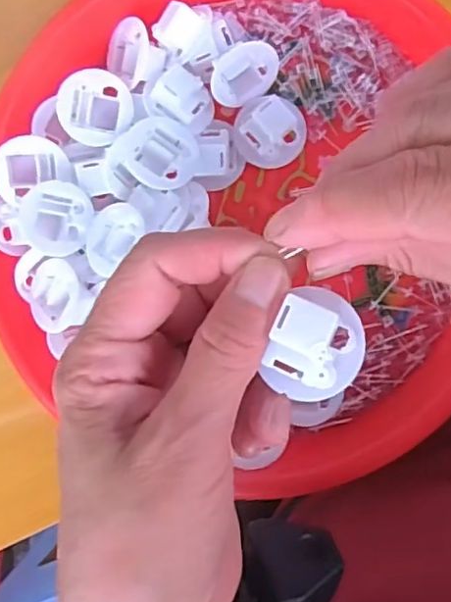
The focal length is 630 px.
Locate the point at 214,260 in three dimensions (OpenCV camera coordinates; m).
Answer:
(-0.003, -0.012, 0.185)

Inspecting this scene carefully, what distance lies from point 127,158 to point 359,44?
11.7 centimetres

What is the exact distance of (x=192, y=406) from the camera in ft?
0.566

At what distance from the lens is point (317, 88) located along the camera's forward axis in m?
0.283

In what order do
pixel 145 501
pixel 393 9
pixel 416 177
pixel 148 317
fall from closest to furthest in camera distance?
pixel 416 177 < pixel 145 501 < pixel 148 317 < pixel 393 9

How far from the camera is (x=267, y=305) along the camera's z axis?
18.0 centimetres

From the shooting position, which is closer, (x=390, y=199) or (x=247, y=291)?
(x=390, y=199)

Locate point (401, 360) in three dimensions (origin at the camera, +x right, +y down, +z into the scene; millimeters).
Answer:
(81, 27, 286)

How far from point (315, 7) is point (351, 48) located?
2.6 centimetres

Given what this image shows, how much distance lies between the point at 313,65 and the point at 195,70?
54 millimetres

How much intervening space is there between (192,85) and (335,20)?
7.2 cm

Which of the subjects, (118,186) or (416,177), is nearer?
(416,177)

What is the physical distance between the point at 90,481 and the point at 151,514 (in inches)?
0.81

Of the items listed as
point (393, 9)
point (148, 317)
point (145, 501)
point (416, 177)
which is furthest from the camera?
point (393, 9)

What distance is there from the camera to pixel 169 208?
0.284 m

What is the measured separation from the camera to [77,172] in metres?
0.287

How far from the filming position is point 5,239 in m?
0.297

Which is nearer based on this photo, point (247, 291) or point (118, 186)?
point (247, 291)

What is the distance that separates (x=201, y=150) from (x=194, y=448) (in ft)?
0.504

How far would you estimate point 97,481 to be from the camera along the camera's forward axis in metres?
0.175

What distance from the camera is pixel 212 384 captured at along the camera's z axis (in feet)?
0.568

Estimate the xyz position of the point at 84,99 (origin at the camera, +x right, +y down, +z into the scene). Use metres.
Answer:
(-0.064, -0.092, 0.286)

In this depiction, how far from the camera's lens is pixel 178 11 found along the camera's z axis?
0.894ft
